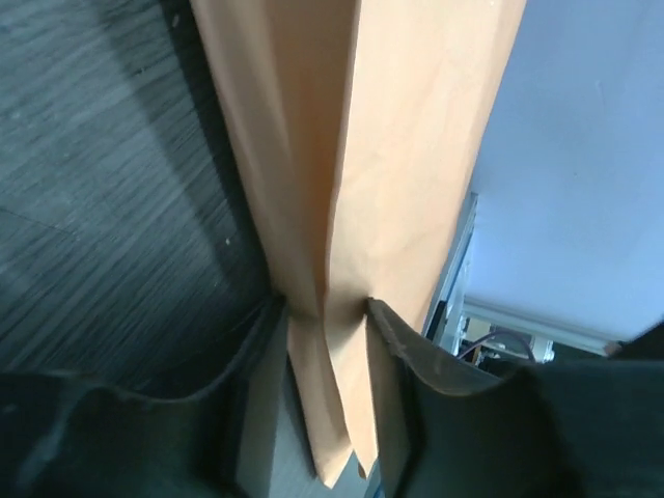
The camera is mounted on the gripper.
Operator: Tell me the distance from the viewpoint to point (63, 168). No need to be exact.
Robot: ~8 centimeters.
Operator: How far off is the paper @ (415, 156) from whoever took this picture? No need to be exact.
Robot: ~17 centimeters.
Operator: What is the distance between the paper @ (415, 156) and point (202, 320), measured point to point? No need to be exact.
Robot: ~10 centimeters.
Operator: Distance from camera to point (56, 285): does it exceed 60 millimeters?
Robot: Yes.
